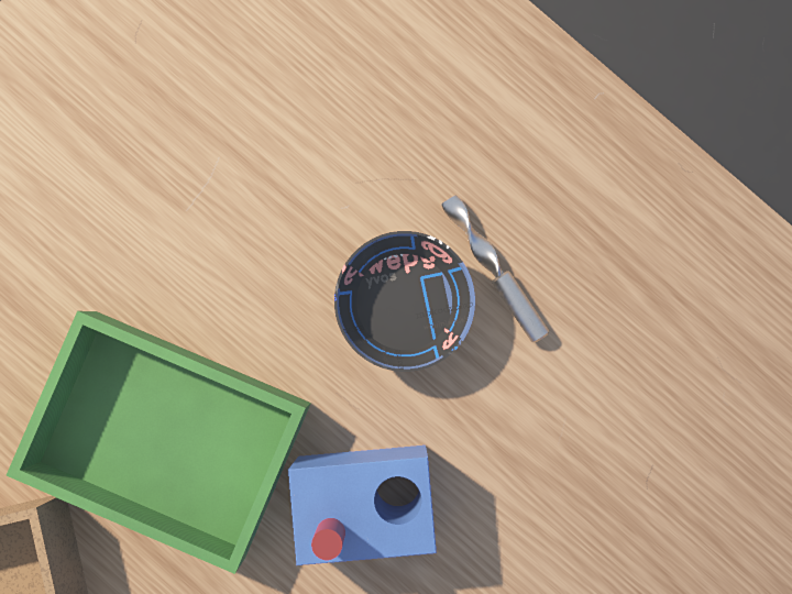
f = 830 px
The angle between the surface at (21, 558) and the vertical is 90°.
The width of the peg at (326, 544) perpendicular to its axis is 15 mm.
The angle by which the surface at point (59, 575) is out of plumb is 0°.
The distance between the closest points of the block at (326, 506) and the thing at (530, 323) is 84 mm.
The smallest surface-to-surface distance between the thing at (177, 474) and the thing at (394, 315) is 40 mm.
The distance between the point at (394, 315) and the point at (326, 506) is 112 mm.
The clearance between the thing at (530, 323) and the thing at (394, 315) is 16 mm.
